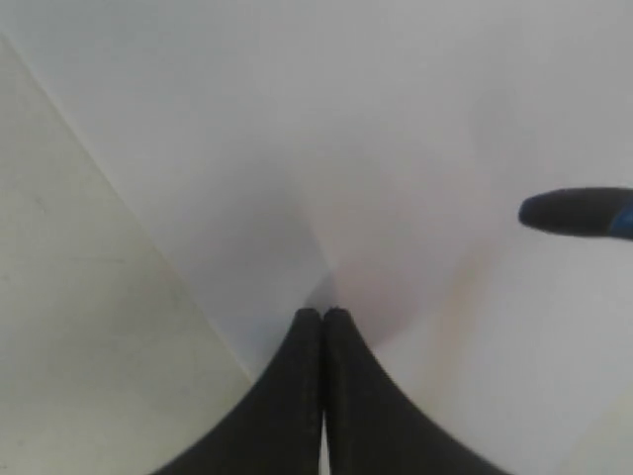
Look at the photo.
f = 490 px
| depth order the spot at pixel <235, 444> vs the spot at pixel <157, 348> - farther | the spot at pixel <157, 348> |
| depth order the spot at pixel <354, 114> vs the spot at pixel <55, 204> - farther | the spot at pixel <354, 114> |
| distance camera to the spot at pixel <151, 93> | 10.4 centimeters |
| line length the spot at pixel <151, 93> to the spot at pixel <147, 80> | 0.3 centimeters |
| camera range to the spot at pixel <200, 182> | 11.0 centimeters |
